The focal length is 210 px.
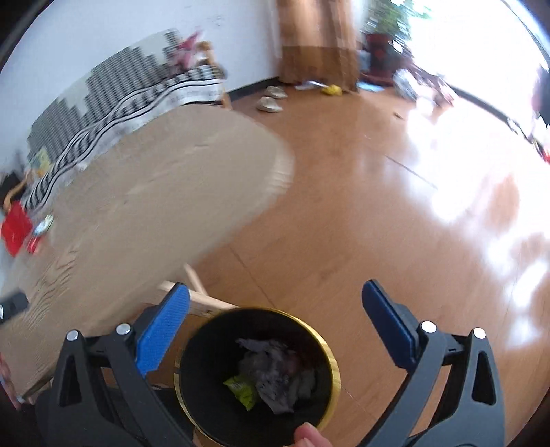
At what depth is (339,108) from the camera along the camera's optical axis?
1.293 metres

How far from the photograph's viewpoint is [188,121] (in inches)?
14.30

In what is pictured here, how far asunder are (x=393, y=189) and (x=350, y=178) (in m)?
0.194

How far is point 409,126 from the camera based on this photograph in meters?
1.077

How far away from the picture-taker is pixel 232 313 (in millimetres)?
324

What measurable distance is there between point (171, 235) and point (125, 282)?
2.60 inches

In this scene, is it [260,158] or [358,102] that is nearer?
[260,158]

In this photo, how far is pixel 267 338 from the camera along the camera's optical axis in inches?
15.97

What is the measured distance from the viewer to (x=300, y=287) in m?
0.598

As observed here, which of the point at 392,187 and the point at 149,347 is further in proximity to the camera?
the point at 392,187

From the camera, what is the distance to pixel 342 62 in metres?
1.263

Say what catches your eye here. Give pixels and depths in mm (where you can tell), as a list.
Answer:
- yellow-green wrapper (244,390): 331 mm
- table (155,192): 229 mm
- wooden floor (378,213): 711 mm
- black-and-white patterned cloth (113,99)

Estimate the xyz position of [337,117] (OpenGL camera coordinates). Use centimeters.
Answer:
(39.8, 70.6, -120.9)

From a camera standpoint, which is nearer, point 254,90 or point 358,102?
point 358,102

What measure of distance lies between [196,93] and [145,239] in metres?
1.050

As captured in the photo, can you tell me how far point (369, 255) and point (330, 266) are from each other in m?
0.135

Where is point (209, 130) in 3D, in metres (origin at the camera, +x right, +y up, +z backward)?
(-0.109, 0.155, -0.307)

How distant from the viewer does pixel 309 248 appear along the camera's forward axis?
67.4cm
